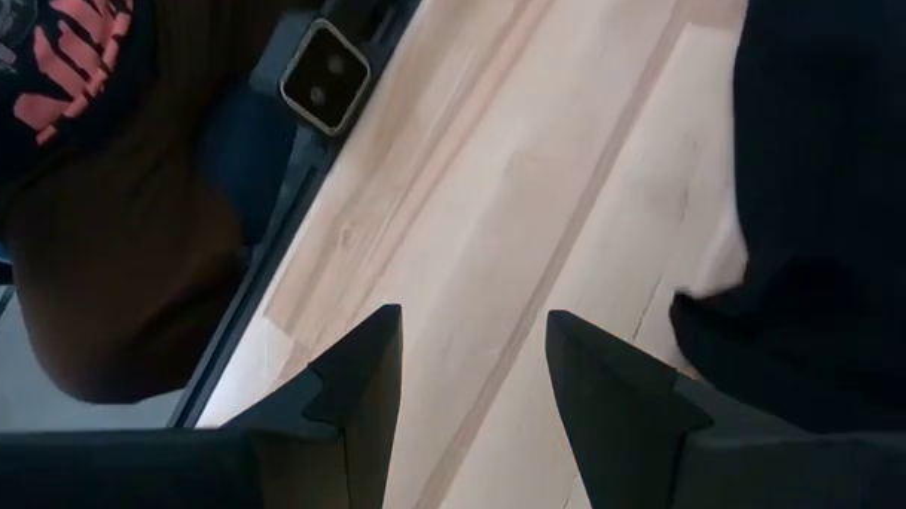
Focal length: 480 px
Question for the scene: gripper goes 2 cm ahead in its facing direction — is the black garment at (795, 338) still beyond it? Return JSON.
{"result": true}
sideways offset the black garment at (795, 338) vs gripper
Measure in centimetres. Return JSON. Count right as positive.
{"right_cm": 10.1}
